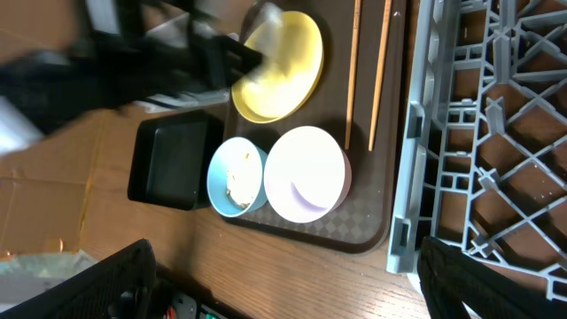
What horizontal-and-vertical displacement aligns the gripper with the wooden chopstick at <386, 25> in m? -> 0.132m to the right; 0.074m up
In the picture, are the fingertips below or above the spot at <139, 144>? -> below
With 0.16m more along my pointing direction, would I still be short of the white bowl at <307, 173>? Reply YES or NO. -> YES
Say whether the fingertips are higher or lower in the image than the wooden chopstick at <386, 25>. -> lower
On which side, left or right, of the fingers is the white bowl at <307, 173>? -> right
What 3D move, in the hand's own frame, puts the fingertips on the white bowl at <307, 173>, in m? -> 0.035m to the right; 0.111m down; 0.277m forward
